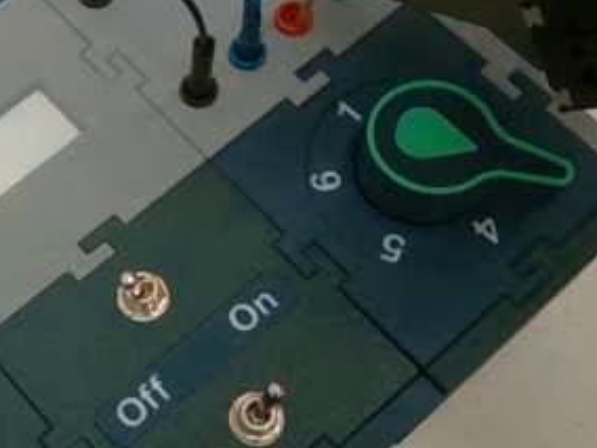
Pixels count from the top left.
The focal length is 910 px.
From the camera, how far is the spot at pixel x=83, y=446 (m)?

0.28 m

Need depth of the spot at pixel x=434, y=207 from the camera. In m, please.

0.32 m

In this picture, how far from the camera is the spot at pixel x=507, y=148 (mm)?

322 mm

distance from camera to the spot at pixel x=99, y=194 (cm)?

32 cm

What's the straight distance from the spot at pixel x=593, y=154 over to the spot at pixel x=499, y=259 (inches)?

2 in

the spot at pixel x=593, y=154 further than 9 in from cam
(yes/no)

yes

